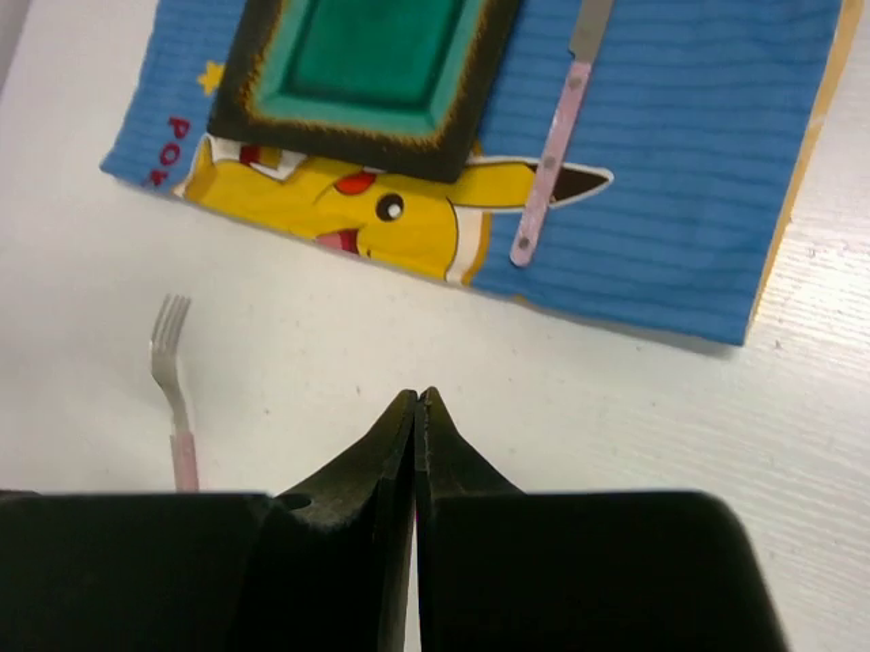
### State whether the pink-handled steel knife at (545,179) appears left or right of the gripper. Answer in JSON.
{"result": "right"}

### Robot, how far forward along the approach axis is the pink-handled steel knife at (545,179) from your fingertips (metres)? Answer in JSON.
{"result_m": 0.168}

